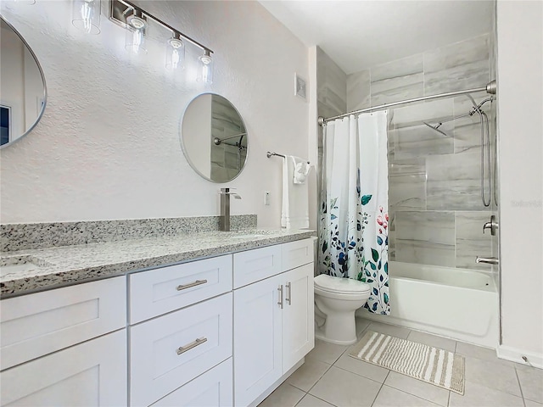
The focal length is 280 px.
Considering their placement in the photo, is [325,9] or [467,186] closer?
[325,9]

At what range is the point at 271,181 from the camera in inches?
87.5

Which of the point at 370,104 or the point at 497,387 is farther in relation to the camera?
the point at 370,104

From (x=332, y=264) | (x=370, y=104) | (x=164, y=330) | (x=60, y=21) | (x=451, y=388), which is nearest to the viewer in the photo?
(x=164, y=330)

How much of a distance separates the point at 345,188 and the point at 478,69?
172cm

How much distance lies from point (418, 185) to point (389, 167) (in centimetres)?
35

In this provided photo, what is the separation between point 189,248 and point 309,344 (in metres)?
1.12

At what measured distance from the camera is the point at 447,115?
111 inches

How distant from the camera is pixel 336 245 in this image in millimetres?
2572

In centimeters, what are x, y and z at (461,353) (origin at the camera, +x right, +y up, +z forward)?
(134, -105, 197)

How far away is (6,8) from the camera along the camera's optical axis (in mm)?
987

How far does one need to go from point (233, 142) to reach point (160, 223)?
30.2 inches

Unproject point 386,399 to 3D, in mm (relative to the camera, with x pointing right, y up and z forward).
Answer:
(619, -1058, 1513)

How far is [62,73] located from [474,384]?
260cm

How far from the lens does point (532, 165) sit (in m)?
1.80

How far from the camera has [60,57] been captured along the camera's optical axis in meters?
1.12

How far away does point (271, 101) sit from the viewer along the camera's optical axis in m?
2.24

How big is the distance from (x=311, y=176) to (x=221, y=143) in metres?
1.11

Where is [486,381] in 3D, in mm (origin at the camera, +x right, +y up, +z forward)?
(1261, -1047, 1646)

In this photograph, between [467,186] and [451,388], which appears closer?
[451,388]

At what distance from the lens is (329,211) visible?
2.62m

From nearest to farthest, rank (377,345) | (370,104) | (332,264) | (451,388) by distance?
(451,388) → (377,345) → (332,264) → (370,104)

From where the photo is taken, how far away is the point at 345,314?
7.03 ft
